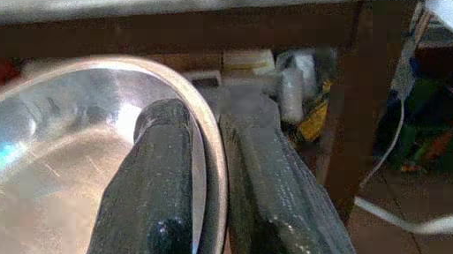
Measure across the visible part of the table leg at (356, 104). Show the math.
Actual span ≈ 7.2 cm
Edges: (330, 98), (380, 111)
Apparent span = √((380 - 330)² + (111 - 98)²) = 52 px
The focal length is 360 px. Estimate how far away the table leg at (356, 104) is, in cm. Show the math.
Distance = focal length · actual span / apparent span = 360 · 7.2 / 52 = 49.8 cm
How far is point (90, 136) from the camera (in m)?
0.175
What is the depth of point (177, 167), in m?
0.069
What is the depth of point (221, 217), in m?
0.075
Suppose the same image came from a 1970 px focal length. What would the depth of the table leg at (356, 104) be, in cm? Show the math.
Distance = focal length · actual span / apparent span = 1970 · 7.2 / 52 = 272.8 cm
